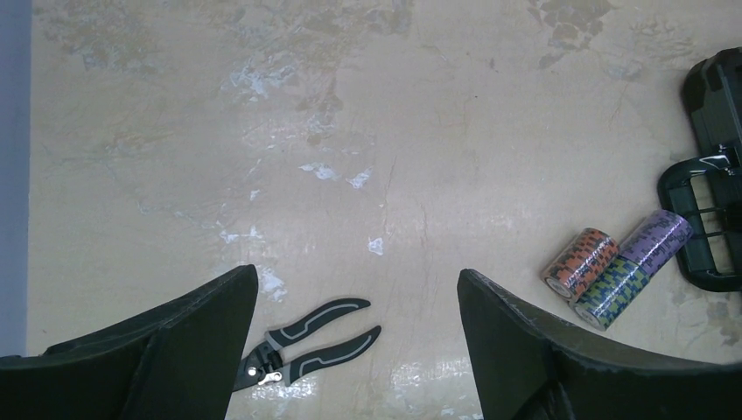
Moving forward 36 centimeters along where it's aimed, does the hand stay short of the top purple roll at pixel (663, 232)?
nope
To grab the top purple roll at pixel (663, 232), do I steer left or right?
right
